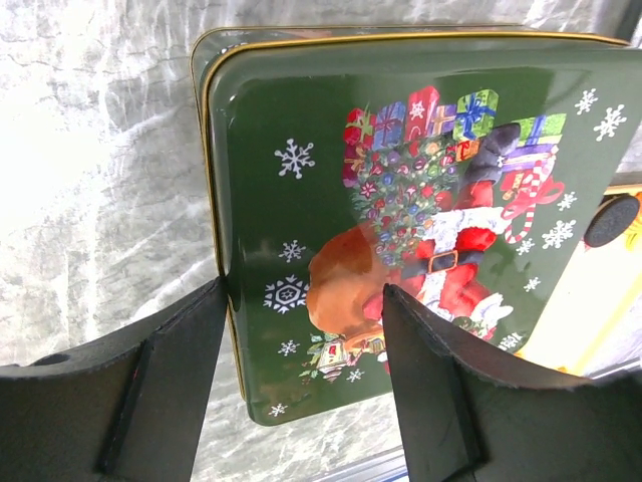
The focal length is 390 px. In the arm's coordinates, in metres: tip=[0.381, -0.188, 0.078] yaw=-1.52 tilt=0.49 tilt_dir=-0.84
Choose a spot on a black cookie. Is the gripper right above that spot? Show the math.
Black cookie: pixel (612, 222)
Going straight down, the gripper lands at: (303, 290)
Error right in the image ~ 0.265 m
Error up in the image ~ -0.052 m (measured parallel to the ground, though from here the point appears above the landing spot)
Image right, in the arm's axes = (cos(yaw), sin(yaw)) = (cos(-1.52), sin(-1.52)) = (0.051, -0.999)
Image up, in the arm's axes = (-sin(yaw), cos(yaw)) = (0.999, 0.051)
Move = error right * image right + error up * image up = 0.265 * (0.051, -0.999) + (-0.052) * (0.999, 0.051) = (-0.038, -0.267) m
New position = tip + move = (0.381, -0.188) + (-0.038, -0.267) = (0.343, -0.455) m
Length of the move = sqrt((-0.038)**2 + (-0.267)**2) = 0.270 m
Lined up (within 0.02 m)? 0.270 >= 0.02, so no
